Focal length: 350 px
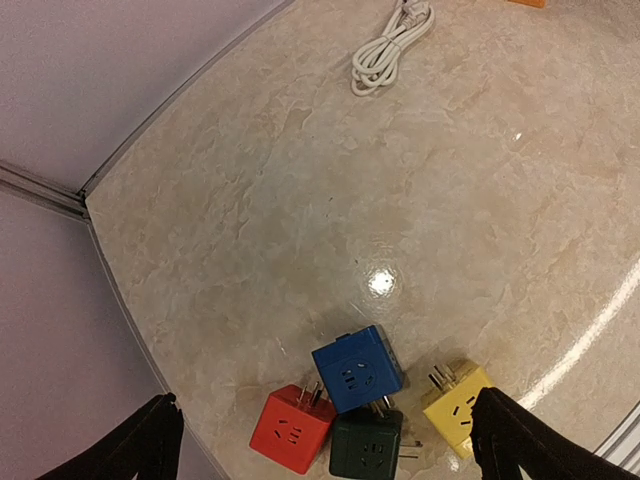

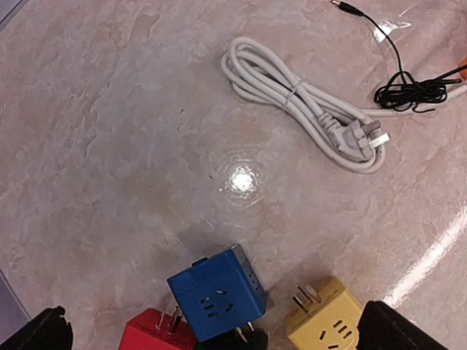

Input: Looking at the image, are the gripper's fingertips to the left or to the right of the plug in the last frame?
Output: Right.
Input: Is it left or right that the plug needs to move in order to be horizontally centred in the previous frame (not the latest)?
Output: Left.
